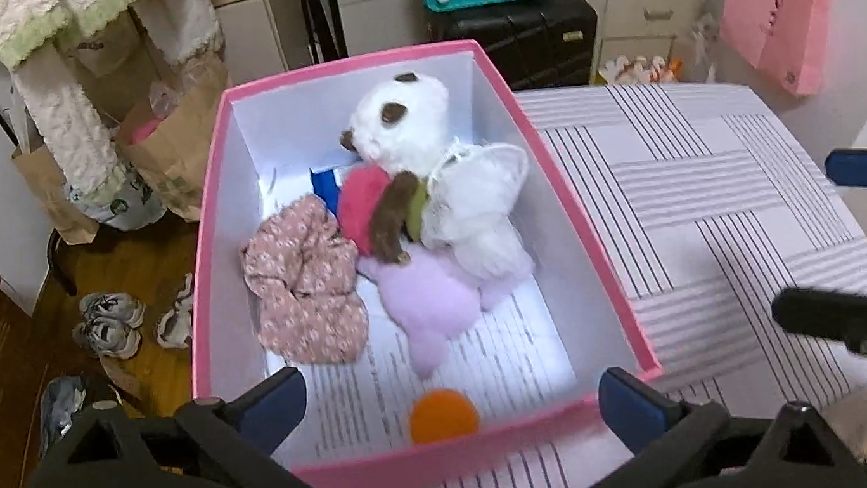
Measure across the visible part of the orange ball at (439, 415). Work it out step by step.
Physical size ≈ 4.2 cm
Opposite edges: (408, 422), (476, 408)
Size in pixels = √((476 − 408)² + (422 − 408)²) = 69 px
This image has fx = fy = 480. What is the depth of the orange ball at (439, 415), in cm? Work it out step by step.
Distance from the camera = focal length × physical size / size in pixels = 480 × 4.2 / 69 = 29.2 cm
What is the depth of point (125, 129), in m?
0.889
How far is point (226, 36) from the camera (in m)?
1.044
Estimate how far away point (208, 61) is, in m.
0.942
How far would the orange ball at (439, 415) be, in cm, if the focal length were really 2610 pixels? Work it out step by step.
Distance from the camera = focal length × physical size / size in pixels = 2610 × 4.2 / 69 = 158.9 cm
